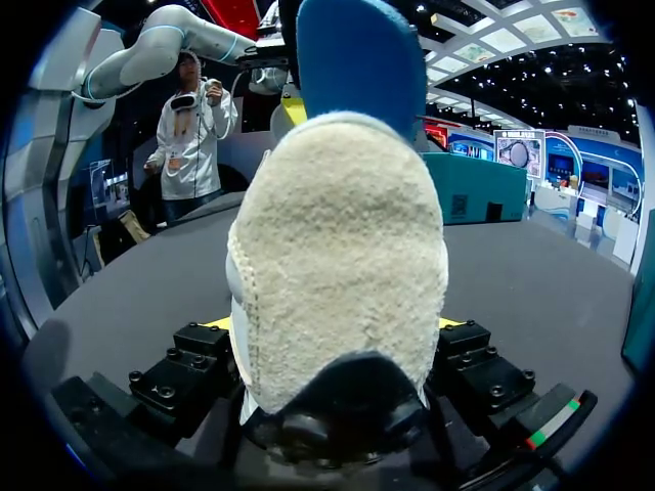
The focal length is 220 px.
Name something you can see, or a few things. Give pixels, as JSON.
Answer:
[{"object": "blue insole", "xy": [358, 56]}]

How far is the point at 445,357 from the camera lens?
0.209 ft

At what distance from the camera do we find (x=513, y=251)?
0.254 metres

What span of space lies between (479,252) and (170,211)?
1.385 m

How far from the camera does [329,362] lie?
0.048 metres

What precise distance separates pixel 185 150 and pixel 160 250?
37.98 inches

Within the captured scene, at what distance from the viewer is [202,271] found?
22.7cm

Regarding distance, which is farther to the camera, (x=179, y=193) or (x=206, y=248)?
(x=179, y=193)

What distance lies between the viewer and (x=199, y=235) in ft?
1.148

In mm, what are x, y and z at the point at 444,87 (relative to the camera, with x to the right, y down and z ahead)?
(3400, -4479, 4785)

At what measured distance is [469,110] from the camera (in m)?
5.100

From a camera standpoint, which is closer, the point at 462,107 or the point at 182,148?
the point at 182,148

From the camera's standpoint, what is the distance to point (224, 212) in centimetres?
52.4

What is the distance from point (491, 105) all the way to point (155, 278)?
26.680ft

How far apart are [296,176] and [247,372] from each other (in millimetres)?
61

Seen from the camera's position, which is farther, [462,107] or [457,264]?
[462,107]

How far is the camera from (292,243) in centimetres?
5.3

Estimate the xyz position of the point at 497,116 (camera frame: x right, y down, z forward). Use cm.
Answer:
(557.1, -401.5, 486.1)
